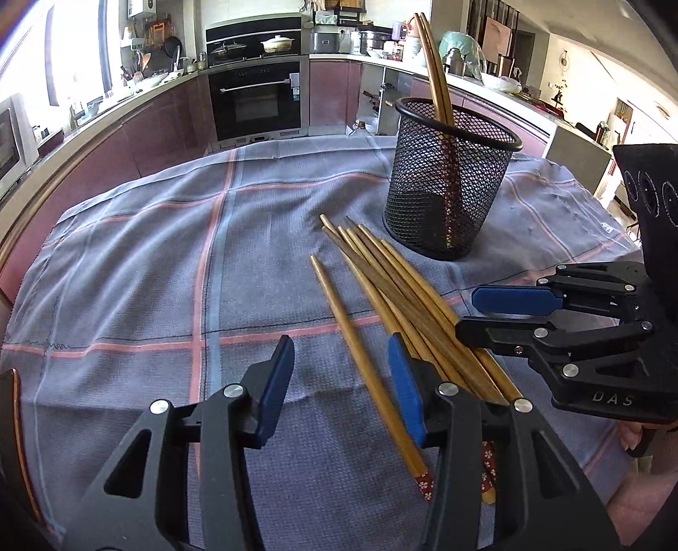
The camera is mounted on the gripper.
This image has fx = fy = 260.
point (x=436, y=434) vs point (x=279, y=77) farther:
Point (x=279, y=77)
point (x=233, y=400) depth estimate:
7.1 centimetres
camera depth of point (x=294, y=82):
172.7 centimetres
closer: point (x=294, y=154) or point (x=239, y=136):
Point (x=294, y=154)
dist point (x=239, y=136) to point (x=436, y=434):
249.9 centimetres
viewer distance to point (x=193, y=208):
21.2 centimetres
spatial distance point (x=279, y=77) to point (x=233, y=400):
234.9 centimetres
